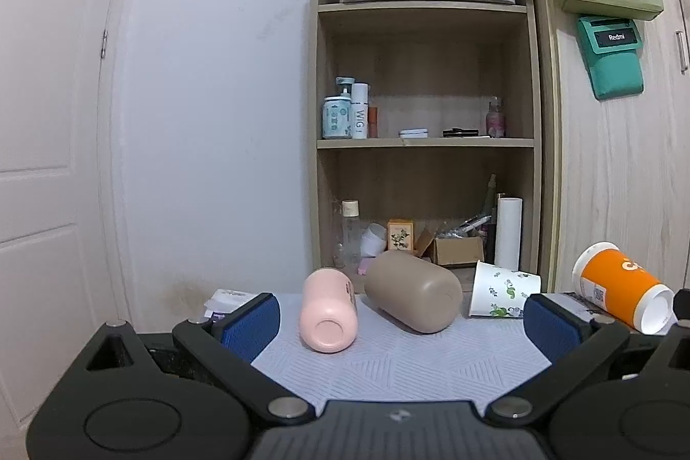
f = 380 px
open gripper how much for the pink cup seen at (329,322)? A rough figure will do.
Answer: 53 mm
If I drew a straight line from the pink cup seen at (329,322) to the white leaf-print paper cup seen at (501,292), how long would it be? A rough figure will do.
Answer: 198 mm
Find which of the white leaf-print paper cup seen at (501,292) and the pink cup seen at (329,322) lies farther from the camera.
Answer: the white leaf-print paper cup
